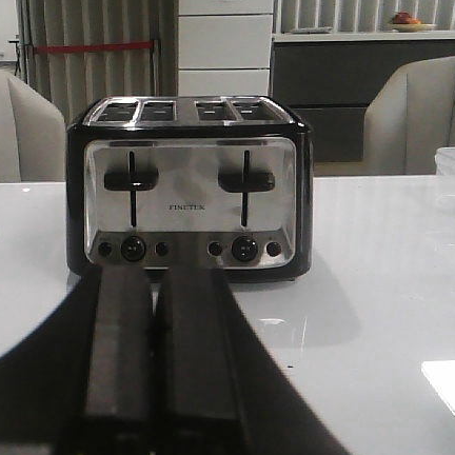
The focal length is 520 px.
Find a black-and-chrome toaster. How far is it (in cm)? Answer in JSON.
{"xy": [192, 181], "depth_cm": 52.2}
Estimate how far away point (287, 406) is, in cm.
7.1
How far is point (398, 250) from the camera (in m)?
0.64
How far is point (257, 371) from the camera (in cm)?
7.9
